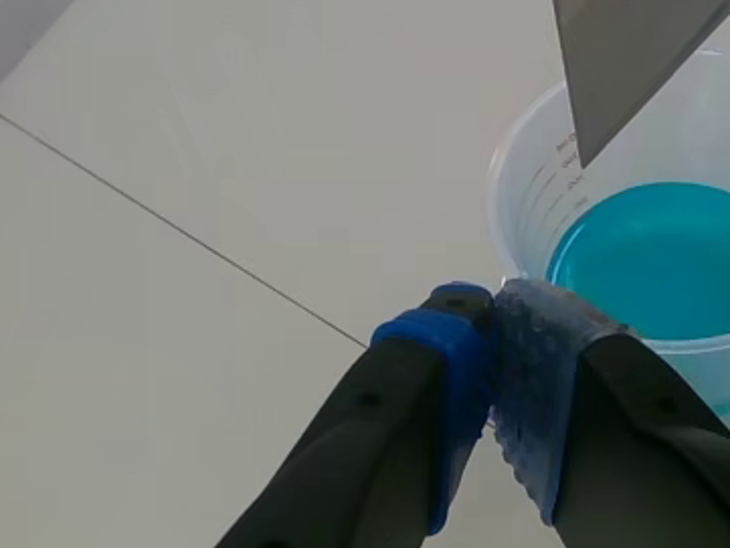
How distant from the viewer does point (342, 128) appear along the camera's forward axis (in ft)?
1.196

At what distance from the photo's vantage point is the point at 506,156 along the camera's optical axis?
8.73 inches

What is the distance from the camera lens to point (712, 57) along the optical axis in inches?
8.51

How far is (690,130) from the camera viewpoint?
239mm

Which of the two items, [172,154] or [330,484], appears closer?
[330,484]

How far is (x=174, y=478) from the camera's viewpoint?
0.314 metres

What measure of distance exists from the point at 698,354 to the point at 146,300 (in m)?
0.248

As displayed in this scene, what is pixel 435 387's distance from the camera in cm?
8.9

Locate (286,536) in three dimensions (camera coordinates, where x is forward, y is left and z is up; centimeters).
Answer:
(6.2, 0.6, -2.1)

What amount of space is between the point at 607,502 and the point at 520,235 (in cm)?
15.3

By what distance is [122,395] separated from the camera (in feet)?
1.118

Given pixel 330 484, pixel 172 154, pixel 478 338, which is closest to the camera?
pixel 330 484

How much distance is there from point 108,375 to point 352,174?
0.447 feet

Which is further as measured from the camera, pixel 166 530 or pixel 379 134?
pixel 379 134

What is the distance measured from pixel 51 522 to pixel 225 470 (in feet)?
0.257

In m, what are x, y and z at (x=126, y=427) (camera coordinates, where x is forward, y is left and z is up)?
(0.333, 0.098, -0.063)

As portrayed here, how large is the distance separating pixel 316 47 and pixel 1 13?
0.311m

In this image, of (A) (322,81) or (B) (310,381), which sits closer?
(B) (310,381)

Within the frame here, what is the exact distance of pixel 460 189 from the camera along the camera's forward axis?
12.86 inches

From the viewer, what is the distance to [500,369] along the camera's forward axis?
0.109 m

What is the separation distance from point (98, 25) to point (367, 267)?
24.6 centimetres

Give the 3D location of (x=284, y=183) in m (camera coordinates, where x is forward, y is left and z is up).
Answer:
(0.362, 0.036, 0.041)

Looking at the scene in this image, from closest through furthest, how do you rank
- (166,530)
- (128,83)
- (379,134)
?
(166,530)
(379,134)
(128,83)
